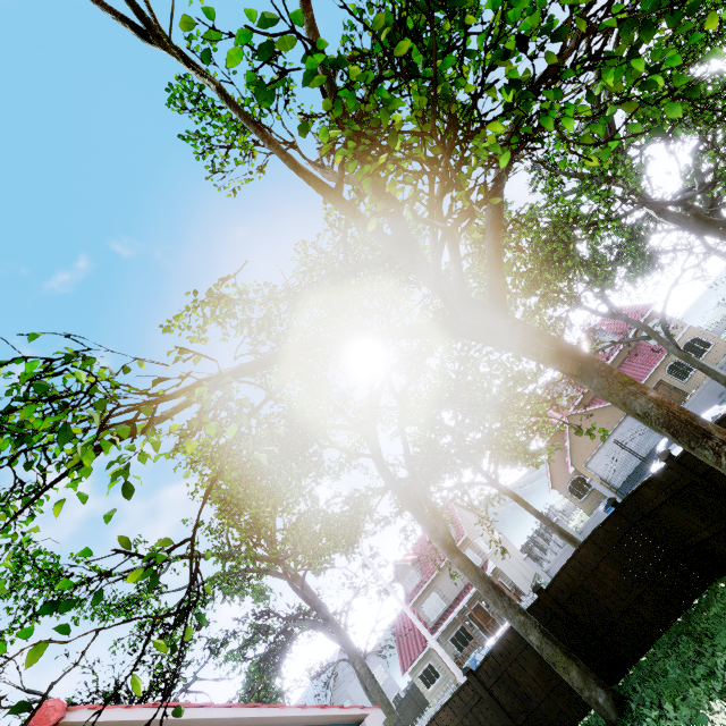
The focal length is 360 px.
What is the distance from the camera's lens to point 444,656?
14461 millimetres

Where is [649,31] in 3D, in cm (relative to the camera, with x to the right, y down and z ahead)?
(200, -232, 253)

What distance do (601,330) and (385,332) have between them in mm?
35722

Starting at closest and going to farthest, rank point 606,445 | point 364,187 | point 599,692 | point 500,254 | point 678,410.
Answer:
1. point 364,187
2. point 678,410
3. point 500,254
4. point 599,692
5. point 606,445

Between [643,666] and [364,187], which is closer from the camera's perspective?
[364,187]

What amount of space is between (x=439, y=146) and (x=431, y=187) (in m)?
1.05

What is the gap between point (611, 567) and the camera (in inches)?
388

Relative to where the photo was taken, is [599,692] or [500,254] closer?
[500,254]

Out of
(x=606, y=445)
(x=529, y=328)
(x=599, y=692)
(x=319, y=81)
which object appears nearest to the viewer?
(x=319, y=81)

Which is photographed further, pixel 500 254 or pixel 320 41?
pixel 500 254

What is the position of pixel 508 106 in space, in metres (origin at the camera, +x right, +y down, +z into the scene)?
(1.25, -2.20, 3.10)

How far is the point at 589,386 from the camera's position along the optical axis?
16.7 ft

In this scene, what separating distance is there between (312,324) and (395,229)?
354 cm

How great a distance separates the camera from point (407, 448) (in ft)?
35.6

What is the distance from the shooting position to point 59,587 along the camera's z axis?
7.96 feet

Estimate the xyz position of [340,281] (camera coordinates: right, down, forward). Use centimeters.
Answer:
(-51, -187, 839)

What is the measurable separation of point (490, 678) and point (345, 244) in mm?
13054

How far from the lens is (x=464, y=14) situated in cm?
240

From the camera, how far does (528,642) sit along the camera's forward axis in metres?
10.4

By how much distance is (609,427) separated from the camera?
27078mm

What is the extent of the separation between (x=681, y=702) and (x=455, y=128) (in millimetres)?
10348

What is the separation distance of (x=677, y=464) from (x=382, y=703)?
87.7ft

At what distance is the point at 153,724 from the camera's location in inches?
232
